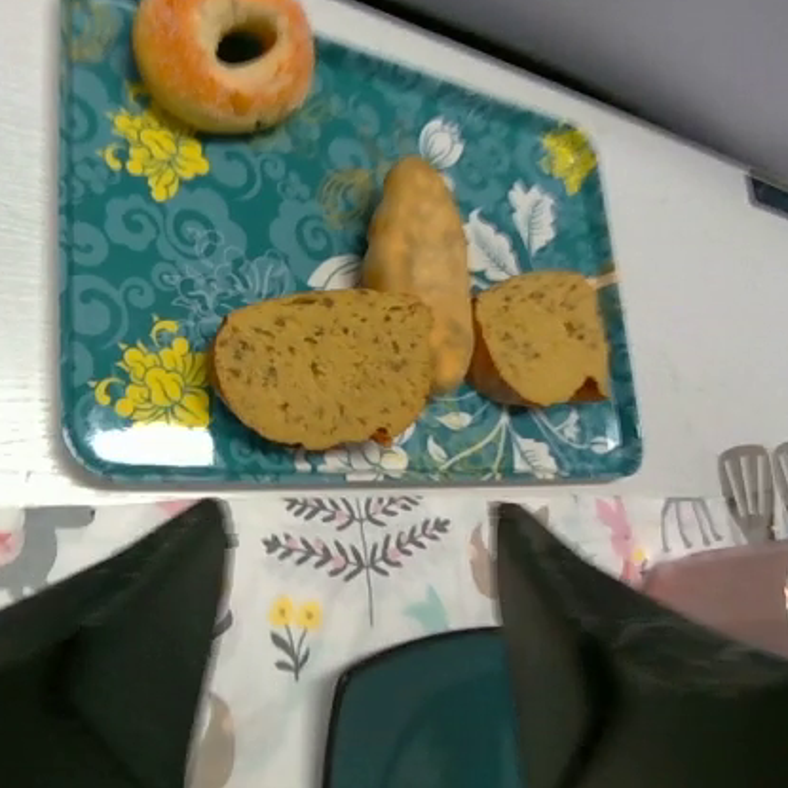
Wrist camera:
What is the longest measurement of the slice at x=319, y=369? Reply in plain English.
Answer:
Taking its longest dimension, the slice at x=319, y=369 measures about 114 millimeters.
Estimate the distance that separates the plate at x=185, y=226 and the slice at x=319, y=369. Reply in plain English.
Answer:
The distance from the plate at x=185, y=226 to the slice at x=319, y=369 is 103 millimeters.
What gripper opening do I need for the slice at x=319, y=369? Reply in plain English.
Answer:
From the image, the width of the slice at x=319, y=369 is estimated at 78 millimeters.
